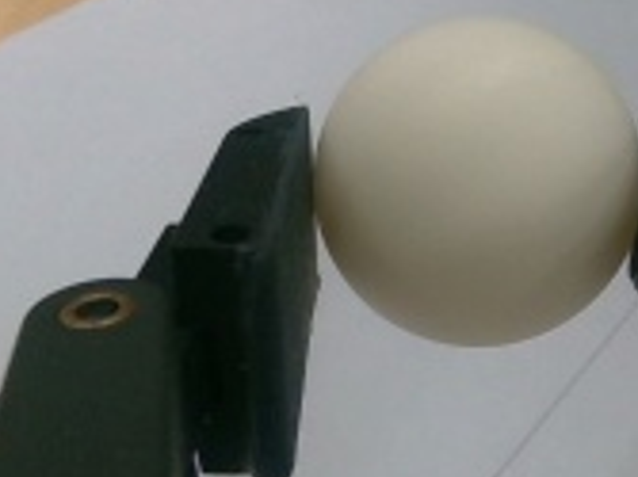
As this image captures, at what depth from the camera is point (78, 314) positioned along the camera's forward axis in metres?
0.079

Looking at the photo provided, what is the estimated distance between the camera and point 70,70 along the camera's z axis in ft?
1.269

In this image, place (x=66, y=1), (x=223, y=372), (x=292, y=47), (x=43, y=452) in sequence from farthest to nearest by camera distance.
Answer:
(x=66, y=1), (x=292, y=47), (x=223, y=372), (x=43, y=452)

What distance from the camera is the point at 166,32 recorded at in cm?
40.5

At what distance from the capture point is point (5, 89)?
37.9cm

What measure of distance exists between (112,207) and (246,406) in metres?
0.255

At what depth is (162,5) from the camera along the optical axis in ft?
1.384

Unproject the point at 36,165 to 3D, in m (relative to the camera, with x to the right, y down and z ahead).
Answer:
(-0.110, -0.029, 0.345)

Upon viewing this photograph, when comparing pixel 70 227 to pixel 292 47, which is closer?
pixel 70 227

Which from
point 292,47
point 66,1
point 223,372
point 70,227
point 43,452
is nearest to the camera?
point 43,452

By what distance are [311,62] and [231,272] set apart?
32.0 cm

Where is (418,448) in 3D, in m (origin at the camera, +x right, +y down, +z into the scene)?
(0.031, 0.065, 0.254)

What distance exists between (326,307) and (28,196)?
0.127m

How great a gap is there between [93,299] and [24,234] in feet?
0.835

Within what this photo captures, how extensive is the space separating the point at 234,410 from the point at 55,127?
0.980ft

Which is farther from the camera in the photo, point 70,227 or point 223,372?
point 70,227

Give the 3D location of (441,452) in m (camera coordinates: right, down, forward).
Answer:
(0.038, 0.066, 0.253)

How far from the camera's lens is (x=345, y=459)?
0.830 ft

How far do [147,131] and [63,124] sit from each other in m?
0.036

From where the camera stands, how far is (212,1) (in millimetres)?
423

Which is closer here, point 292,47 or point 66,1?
point 292,47

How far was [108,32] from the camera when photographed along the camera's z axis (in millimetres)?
406

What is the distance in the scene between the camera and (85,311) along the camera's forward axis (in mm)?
80
